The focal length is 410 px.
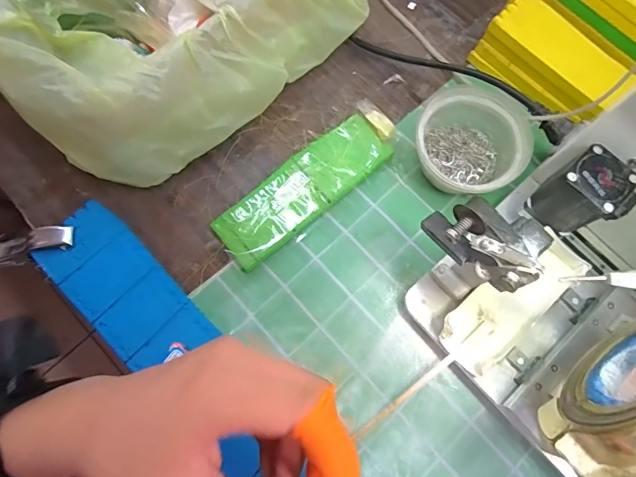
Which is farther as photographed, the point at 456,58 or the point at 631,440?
the point at 456,58

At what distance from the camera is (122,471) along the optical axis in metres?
0.178

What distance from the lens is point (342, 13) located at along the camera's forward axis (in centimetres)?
38.4

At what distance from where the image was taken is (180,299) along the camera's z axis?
33.9 centimetres

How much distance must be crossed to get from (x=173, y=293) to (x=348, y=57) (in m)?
0.296

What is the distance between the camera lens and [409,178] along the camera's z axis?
400 millimetres

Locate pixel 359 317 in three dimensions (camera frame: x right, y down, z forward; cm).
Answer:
(3.6, 6.9, 36.4)

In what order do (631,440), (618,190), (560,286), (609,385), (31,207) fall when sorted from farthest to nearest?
(31,207) > (560,286) > (618,190) > (609,385) > (631,440)

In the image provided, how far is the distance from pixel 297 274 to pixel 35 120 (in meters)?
0.241

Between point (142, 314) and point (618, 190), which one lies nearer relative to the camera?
point (618, 190)

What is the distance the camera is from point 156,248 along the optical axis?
375 mm

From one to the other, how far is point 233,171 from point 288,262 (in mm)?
103

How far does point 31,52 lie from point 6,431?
0.247 meters

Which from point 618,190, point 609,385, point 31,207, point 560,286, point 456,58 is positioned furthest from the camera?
point 456,58

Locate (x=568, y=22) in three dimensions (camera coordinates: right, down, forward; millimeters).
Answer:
(239, -206, 396)

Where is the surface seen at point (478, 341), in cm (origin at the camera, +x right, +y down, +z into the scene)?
(13.0, 8.3, 33.5)

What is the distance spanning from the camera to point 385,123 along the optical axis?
39.5cm

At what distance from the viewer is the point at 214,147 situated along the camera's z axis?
1.289 feet

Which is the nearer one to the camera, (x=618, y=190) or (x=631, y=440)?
(x=631, y=440)

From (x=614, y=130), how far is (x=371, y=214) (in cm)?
19.3

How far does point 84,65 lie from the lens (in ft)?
1.075

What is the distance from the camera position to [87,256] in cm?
34.7

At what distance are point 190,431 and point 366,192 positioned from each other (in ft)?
0.874
